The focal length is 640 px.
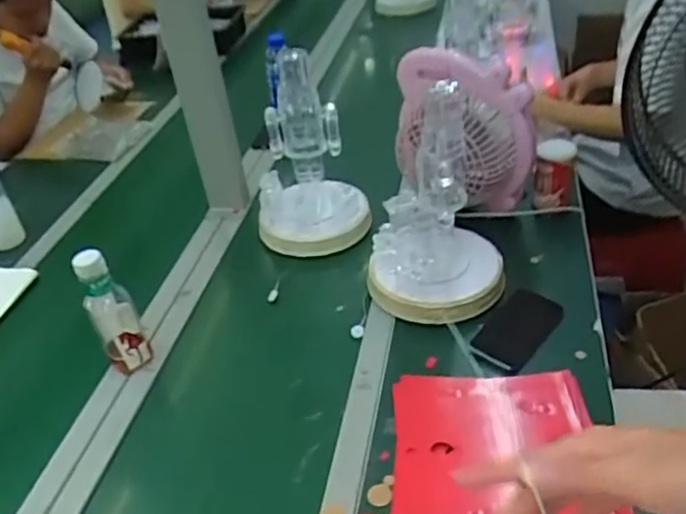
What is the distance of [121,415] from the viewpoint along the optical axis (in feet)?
2.90

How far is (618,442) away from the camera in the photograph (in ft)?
1.23

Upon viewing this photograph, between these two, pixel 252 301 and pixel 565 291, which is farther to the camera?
pixel 252 301

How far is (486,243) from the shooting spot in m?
1.02

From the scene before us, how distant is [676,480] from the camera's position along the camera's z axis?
0.35m

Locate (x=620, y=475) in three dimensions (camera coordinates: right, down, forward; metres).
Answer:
(0.148, 0.117, 0.352)

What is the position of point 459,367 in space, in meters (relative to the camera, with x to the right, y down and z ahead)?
(0.161, 0.155, 0.901)

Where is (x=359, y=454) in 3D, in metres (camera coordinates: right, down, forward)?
(0.020, 0.254, 0.821)

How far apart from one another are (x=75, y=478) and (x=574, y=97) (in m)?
1.18

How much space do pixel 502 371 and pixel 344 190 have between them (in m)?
0.44

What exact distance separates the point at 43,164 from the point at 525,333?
1353 millimetres

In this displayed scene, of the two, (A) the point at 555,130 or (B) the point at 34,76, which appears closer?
(A) the point at 555,130

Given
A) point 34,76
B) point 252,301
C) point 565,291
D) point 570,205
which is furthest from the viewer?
point 34,76

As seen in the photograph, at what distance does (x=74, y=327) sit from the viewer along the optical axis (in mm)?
1235

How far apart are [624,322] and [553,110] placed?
0.50 metres

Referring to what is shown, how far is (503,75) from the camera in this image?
3.165 feet

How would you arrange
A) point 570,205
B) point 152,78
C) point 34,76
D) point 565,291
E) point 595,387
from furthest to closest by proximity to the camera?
1. point 152,78
2. point 34,76
3. point 570,205
4. point 565,291
5. point 595,387

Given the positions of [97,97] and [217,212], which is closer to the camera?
[217,212]

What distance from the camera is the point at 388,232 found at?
1.03 metres

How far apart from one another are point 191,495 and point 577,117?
1044 millimetres

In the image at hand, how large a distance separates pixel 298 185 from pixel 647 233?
0.79m

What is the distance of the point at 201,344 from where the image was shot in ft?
3.92

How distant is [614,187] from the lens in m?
1.40
